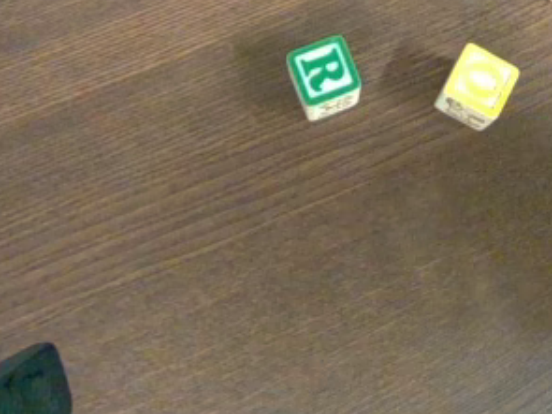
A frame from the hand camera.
Can you see whether the point at column 481, row 92 or the point at column 87, row 0 is farther from the camera?
Answer:
The point at column 87, row 0.
Tell me how far into the scene the point at column 416, row 201 sits, measured from the camera. (in meters)
Answer:
About 0.315m.
From this vantage point, how far off is the point at column 319, row 132? (in meters)
Answer:
About 0.324m.
Find the distance between the point at column 105, row 321 and the camera. (in meters)
Answer:
About 0.326m.
Determine the distance from the point at column 87, row 0 to the point at column 135, row 38. (in meters)
Answer:
About 0.035m.
Need depth of the point at column 466, row 92 from the camera. (in meters)
Answer:
About 0.288m.
What distance separates the point at column 416, row 201 from the point at column 481, row 92? (in meters)
Answer:
About 0.066m.
